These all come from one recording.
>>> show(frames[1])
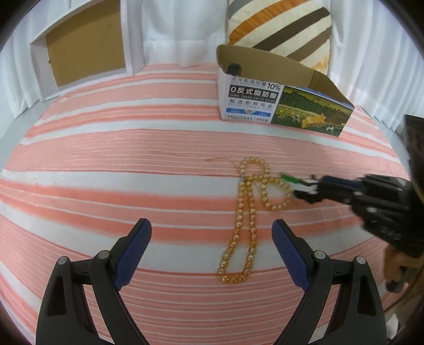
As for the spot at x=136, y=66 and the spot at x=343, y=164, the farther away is the spot at x=136, y=66.
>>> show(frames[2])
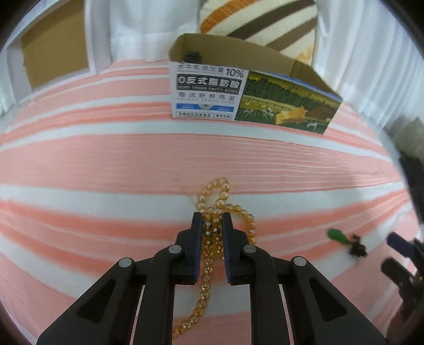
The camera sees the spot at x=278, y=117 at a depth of 8.5 inches.
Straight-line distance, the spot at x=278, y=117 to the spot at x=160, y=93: 7.8 inches.
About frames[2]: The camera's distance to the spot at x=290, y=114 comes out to 8.4 inches.
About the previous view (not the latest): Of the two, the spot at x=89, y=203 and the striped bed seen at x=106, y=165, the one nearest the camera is the spot at x=89, y=203.
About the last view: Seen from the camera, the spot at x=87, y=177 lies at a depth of 5.4 inches.
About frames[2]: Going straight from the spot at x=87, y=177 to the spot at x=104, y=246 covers 3.1 inches.
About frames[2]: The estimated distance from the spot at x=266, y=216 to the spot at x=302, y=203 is 2.0 inches.
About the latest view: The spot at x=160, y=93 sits 9.8 inches from the camera.
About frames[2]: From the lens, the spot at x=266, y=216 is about 5.6 inches away.
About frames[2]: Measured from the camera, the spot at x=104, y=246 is 4.1 inches away.
